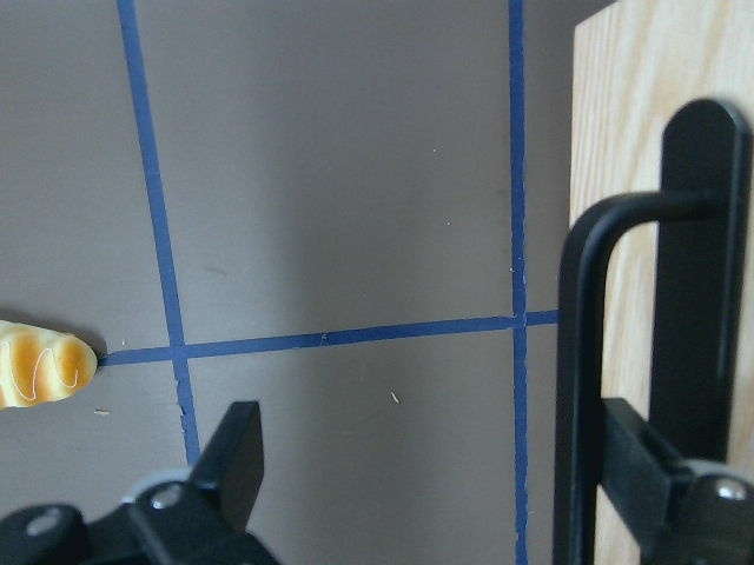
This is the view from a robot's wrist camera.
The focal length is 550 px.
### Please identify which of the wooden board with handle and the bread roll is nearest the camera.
the wooden board with handle

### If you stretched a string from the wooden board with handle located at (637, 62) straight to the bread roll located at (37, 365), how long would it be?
approximately 36.1 cm

